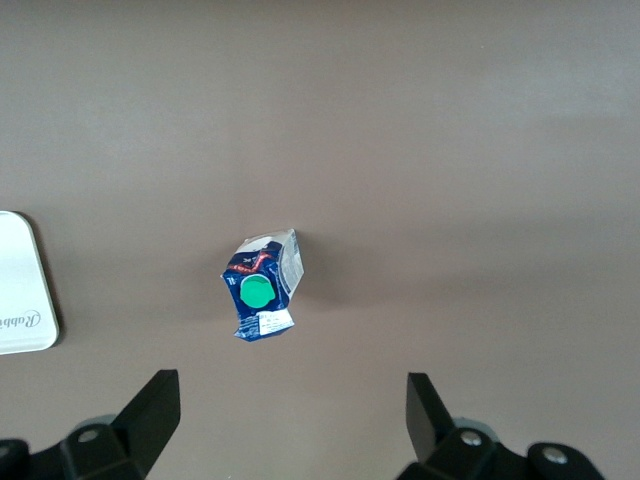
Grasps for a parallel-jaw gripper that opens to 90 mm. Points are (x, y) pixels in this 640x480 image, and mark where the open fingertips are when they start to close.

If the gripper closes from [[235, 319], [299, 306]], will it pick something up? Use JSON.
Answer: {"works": true}

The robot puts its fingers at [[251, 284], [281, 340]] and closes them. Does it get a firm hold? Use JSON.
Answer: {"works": false, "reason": "finger_hits_object"}

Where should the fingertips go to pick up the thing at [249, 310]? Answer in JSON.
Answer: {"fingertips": [[230, 299], [293, 284]]}

